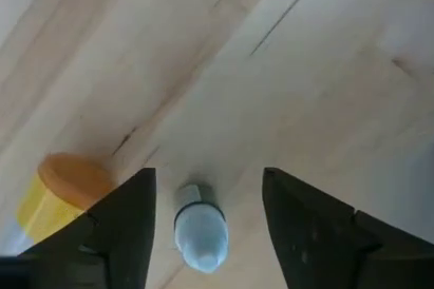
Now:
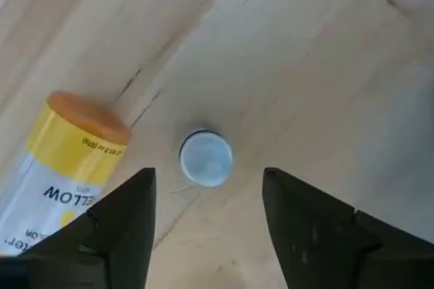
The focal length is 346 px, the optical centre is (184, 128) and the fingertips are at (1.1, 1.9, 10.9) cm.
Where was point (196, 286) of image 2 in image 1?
out of view
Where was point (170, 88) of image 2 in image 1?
[168, 143]
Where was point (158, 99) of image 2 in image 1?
[156, 155]
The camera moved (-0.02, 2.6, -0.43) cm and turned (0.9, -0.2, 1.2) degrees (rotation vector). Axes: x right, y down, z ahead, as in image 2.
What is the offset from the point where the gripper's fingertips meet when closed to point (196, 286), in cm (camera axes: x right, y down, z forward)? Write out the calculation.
Match in image 1: out of view, so can't triangulate
Depth by eye ≈ 15.6 cm
Right of the camera = (x − centre x) × depth / focal length = (196 − 184) × 15.6 / 346 = 0.5 cm
Down from the camera = (y − centre y) × depth / focal length = (286 − 128) × 15.6 / 346 = 7.1 cm
Offset = (right, down, depth) − fingertips = (0.5, 7.1, 15.6) − (1.1, 1.9, 10.9) = (-0.6, 5.2, 4.7) cm
If I closed now, would that point be between the fingertips? no
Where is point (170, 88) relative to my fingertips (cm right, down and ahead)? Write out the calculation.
Match in image 1: (168, 143)
Lens distortion: small
Corrected for the turn = (168, 143) rotated by (-0.9, 0.2, -1.2) degrees = (170, 149)
Disparity in y = 149 − 88 = 61 px
Pixels from centre = 149 − 128 = 21 px
Depth = (focal length × move down − pixels from centre × move ahead) / disparity = (346 × 2.6 − 21 × (-0.43)) / 61 = (899.6 − (-9.03)) / 61 = 908.63 / 61 = 14.9 cm
Right of the camera = (x − centre x) × depth / focal length = (170 − 184) × 14.9 / 346 = -0.6 cm
Down from the camera = (y − centre y) × depth / focal length = (88 − 128) × 14.9 / 346 = -1.7 cm
Offset = (right, down, depth) − fingertips = (-0.6, -1.7, 14.9) − (1.1, 1.9, 10.9) = (-1.7, -3.6, 4.0) cm
If I closed now, would that point be between the fingertips? no
